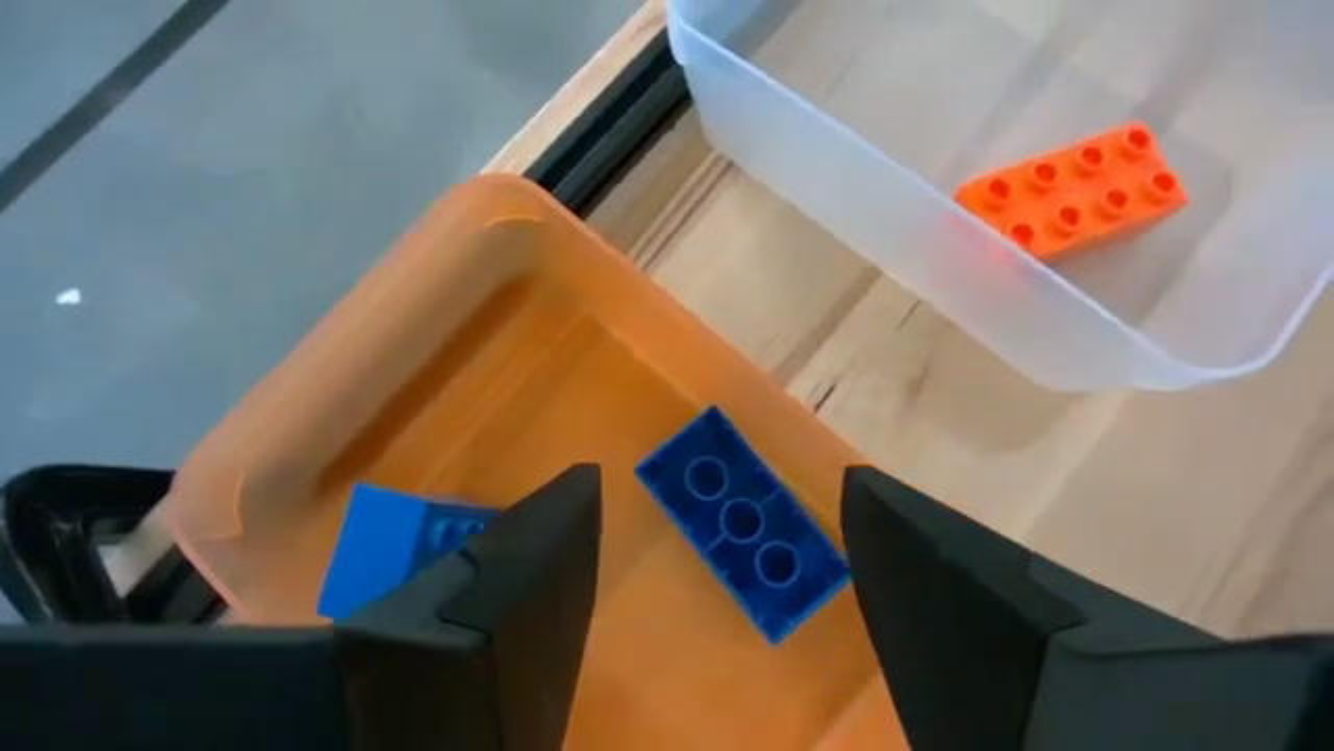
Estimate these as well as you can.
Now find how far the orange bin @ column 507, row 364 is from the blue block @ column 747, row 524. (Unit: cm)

~9.9 cm

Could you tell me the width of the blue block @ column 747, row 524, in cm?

~3.1 cm

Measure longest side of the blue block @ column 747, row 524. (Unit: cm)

~6.4 cm

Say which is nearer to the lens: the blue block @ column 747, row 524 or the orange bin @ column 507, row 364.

The blue block

